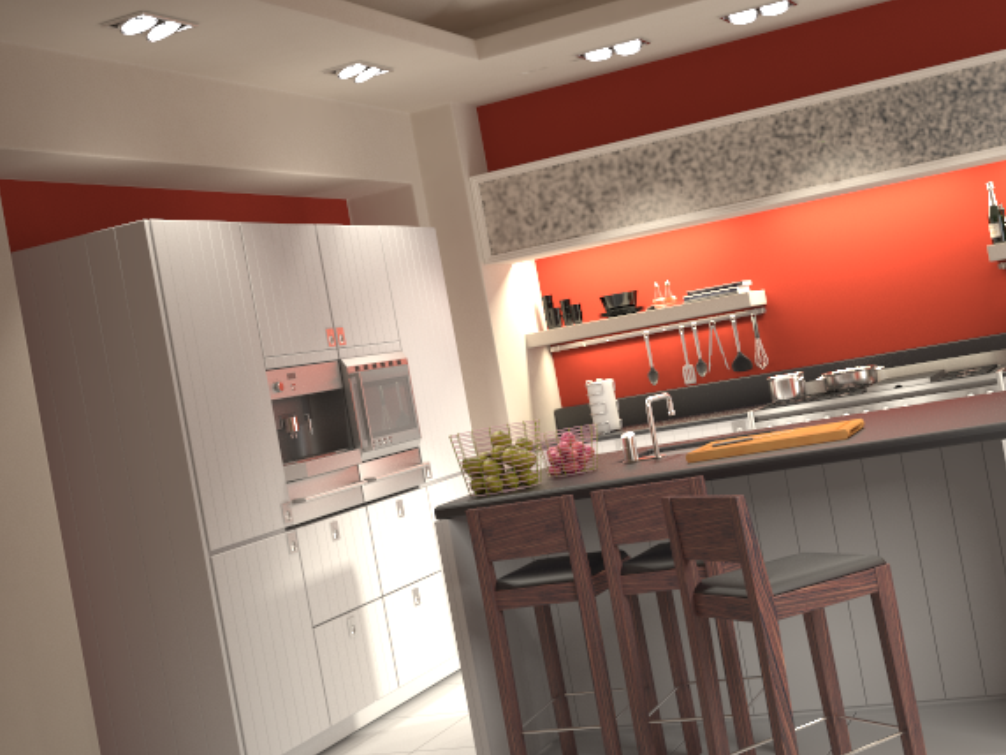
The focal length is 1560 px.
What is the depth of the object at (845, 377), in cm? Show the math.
Edge pixels: (815, 379), (879, 373)
Actual size ≈ 35.3 cm
Size in pixels = √((879 − 815)² + (379 − 373)²) = 64 px
Depth = focal length × actual size ÷ size in pixels = 1560 × 35.3 ÷ 64 = 860.4 cm
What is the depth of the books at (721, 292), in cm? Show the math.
Edge pixels: (683, 299), (750, 285)
Actual size ≈ 38.8 cm
Size in pixels = √((750 − 683)² + (299 − 285)²) = 68 px
Depth = focal length × actual size ÷ size in pixels = 1560 × 38.8 ÷ 68 = 890.1 cm
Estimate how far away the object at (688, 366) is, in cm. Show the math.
Edge pixels: (684, 326), (684, 386)
Actual size ≈ 35.3 cm
Size in pixels = 386 − 326 = 60 px
Depth = focal length × actual size ÷ size in pixels = 1560 × 35.3 ÷ 60 = 917.8 cm
